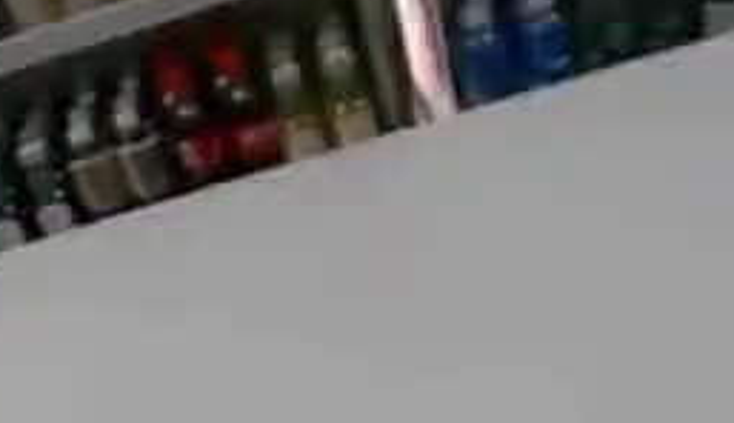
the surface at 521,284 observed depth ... 0.37 meters.
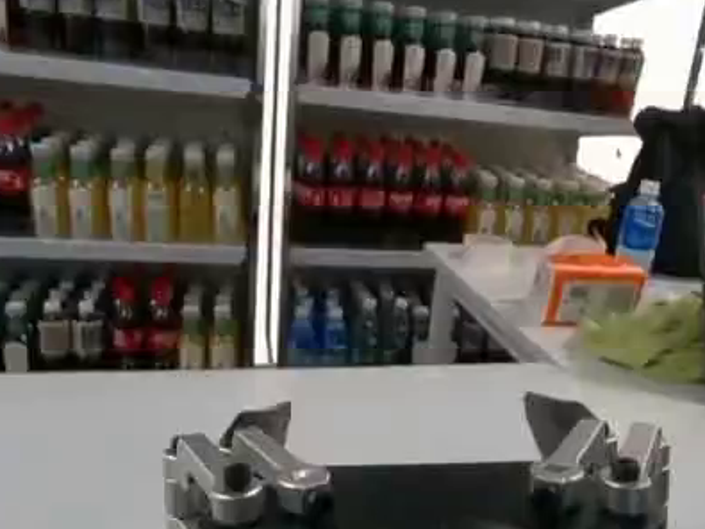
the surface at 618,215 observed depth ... 1.28 meters.
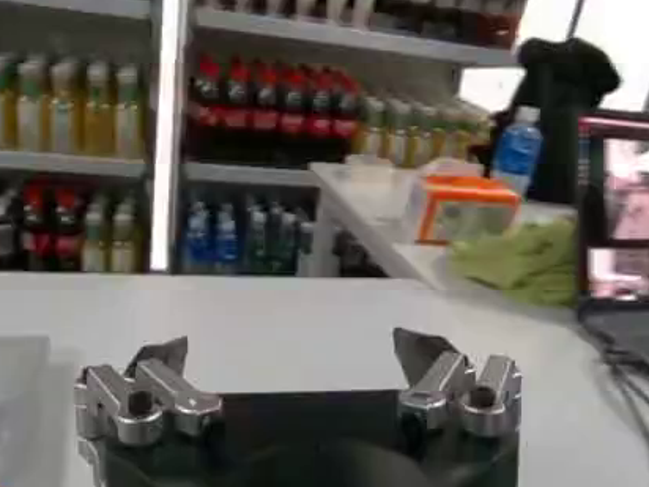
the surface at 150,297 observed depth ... 0.52 meters.
